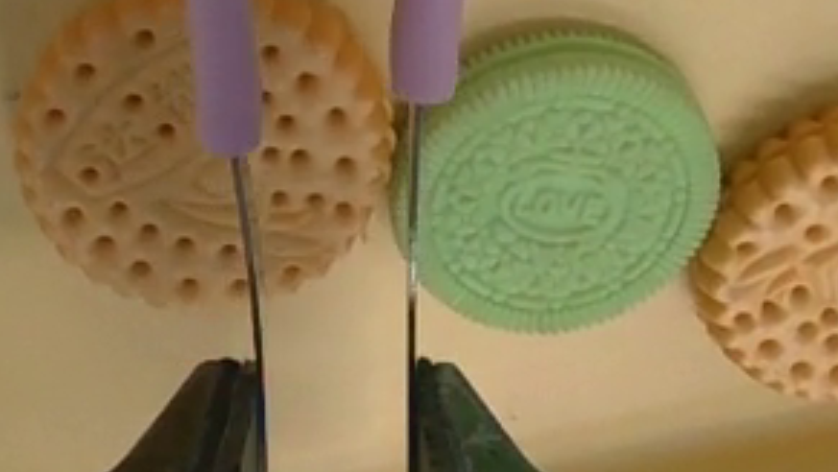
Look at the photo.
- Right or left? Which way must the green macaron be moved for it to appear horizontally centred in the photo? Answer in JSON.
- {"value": "left"}
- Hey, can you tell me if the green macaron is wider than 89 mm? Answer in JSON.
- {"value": false}
